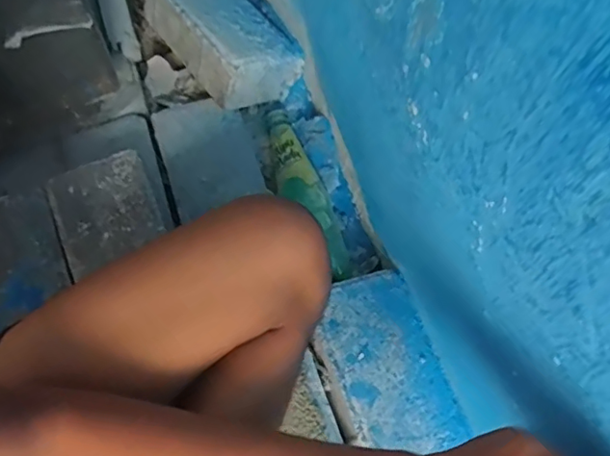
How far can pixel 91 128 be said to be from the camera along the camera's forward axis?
669mm

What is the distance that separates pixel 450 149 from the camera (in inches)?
16.40

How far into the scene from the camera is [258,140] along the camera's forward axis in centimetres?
68.6

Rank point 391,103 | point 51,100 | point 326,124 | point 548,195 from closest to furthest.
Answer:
point 548,195
point 391,103
point 51,100
point 326,124

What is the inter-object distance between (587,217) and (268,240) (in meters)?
0.212

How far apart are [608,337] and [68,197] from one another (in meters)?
0.491

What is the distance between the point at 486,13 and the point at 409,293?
0.985 feet

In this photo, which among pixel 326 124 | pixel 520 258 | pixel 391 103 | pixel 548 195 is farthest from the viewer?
pixel 326 124

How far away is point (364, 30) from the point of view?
507 mm

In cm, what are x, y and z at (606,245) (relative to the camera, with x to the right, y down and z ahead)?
(15.2, 1.1, 29.7)

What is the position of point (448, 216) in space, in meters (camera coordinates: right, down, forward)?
(0.111, -0.007, 0.447)

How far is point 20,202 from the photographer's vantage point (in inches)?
22.00

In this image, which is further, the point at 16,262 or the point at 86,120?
the point at 86,120

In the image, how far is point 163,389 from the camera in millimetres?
401

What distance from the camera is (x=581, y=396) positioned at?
351 mm

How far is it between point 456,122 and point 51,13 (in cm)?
36.6

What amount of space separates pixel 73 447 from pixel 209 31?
510 millimetres

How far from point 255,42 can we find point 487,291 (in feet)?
1.352

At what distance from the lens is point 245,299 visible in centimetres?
41.5

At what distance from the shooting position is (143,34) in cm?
78.4

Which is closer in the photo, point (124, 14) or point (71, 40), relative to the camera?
point (71, 40)

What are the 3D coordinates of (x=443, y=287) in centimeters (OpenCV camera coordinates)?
(12.1, 5.4, 50.0)

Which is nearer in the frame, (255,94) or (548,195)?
(548,195)
